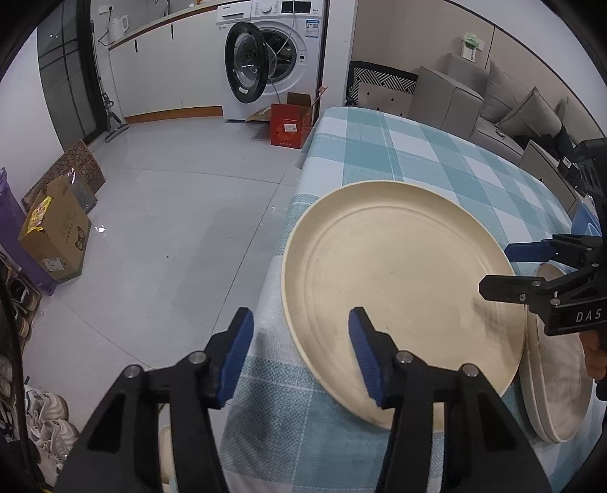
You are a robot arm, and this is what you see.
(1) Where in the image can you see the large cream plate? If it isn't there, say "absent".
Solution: column 398, row 288
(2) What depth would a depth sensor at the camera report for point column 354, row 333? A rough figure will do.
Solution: 109 millimetres
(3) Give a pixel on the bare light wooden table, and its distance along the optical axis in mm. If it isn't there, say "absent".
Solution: absent
